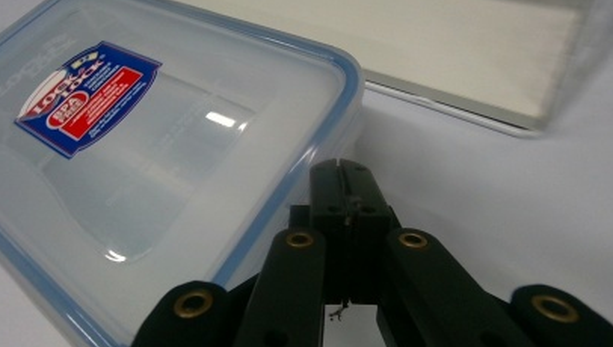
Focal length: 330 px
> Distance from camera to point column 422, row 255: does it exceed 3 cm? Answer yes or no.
Yes
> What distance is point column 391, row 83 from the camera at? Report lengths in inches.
7.3 in
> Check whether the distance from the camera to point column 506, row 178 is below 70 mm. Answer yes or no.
No
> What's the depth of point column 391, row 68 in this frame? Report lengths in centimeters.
18.8 cm
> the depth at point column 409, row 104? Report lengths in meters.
0.188 m
